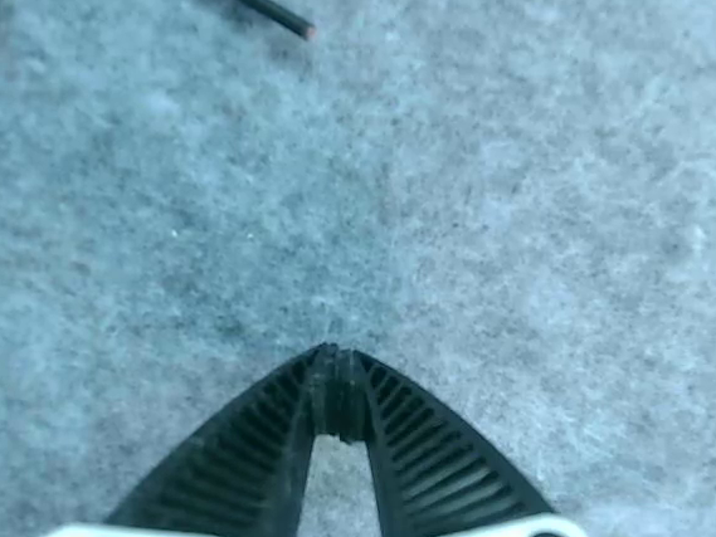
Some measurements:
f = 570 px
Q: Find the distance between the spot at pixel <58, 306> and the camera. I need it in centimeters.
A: 12.5 centimeters
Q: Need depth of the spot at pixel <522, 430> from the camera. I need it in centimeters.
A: 13.1 centimeters
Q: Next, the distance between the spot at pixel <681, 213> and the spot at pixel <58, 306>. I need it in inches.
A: 5.4 inches
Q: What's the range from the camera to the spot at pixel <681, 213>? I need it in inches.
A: 4.8 inches
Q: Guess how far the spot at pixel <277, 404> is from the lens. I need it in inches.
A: 4.1 inches
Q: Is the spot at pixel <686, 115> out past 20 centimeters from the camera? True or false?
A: false
